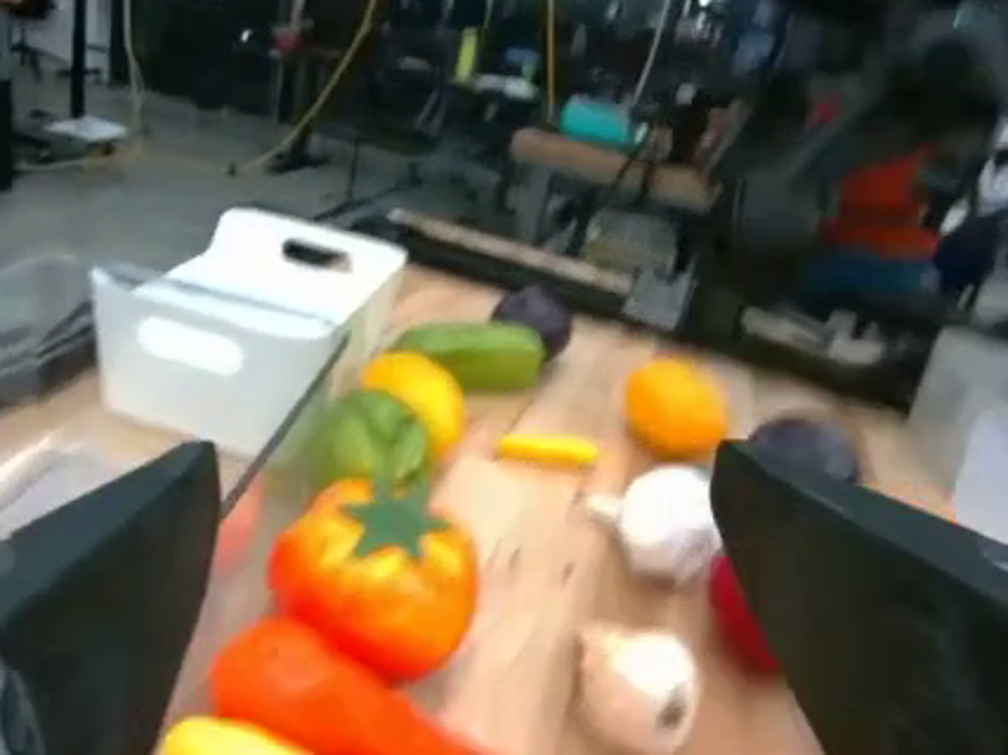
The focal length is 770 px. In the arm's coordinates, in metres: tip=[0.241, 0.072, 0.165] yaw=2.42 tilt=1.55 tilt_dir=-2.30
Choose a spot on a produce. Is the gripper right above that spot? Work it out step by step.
Produce: pixel (371, 576)
Where the gripper would land: below the image
Error right in the image ~ 0.005 m
Error up in the image ~ 0.132 m
Image right, in the arm's axes = (cos(yaw), sin(yaw)) = (cos(2.42), sin(2.42)) = (-0.751, 0.661)
Image up, in the arm's axes = (-sin(yaw), cos(yaw)) = (-0.661, -0.751)
Move = error right * image right + error up * image up = 0.005 * (-0.751, 0.661) + 0.132 * (-0.661, -0.751) = (-0.091, -0.096) m
Target = tip + move = (0.241, 0.072) + (-0.091, -0.096) = (0.150, -0.024) m
Length of the move = sqrt((-0.091)**2 + (-0.096)**2) = 0.132 m
Lined up (within 0.02 m)? 0.132 >= 0.02, so no
